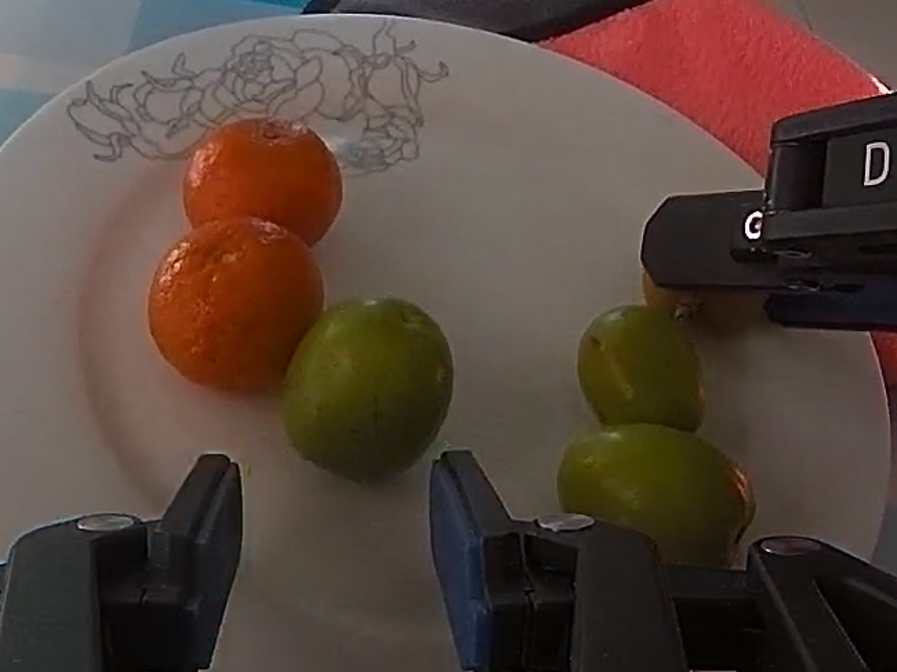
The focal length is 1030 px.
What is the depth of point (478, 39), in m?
0.280
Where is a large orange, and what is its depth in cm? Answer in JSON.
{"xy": [236, 295], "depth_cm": 18.6}
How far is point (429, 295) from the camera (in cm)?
22.5
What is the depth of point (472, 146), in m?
0.261
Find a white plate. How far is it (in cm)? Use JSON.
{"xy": [504, 170], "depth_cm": 25.7}
